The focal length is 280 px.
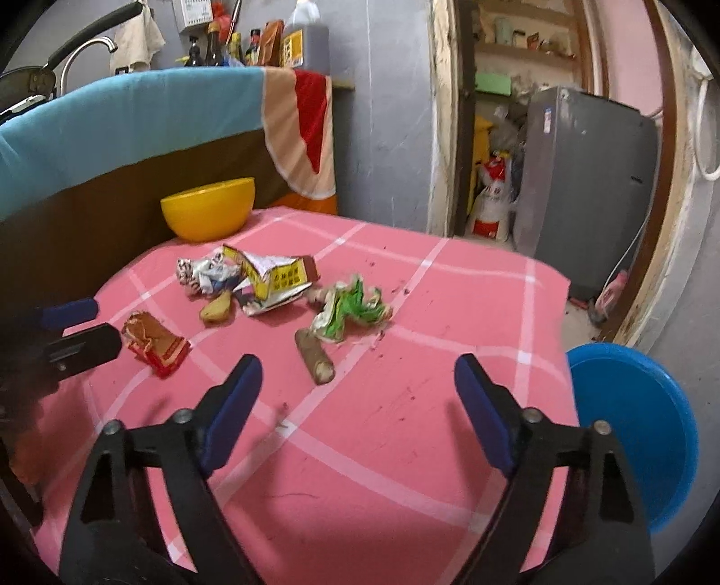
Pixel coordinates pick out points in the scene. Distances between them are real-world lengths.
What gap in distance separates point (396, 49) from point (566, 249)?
0.913 metres

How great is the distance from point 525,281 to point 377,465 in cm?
19.7

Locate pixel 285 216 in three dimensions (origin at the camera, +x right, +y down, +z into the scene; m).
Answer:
(-0.099, -0.099, 0.376)

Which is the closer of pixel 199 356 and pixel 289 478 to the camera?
pixel 289 478

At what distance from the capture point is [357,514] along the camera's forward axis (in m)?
0.087

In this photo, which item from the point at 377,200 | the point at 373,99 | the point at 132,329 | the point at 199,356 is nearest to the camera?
the point at 132,329

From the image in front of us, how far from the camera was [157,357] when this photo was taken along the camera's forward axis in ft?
0.461

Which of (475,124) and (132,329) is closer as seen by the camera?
(132,329)

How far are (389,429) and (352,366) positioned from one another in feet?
0.161

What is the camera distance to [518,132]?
1127mm

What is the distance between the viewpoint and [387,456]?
0.111 m

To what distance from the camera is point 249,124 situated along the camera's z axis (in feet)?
1.230

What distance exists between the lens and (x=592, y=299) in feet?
2.820

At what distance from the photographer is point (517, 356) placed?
5.70 inches

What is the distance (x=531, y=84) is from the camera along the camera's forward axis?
108.9 cm

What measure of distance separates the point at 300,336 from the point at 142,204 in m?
0.306

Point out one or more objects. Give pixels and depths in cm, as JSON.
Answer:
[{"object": "brown stick", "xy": [314, 357], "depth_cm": 15.7}]

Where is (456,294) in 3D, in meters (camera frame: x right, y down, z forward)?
(0.085, 0.007, 0.221)
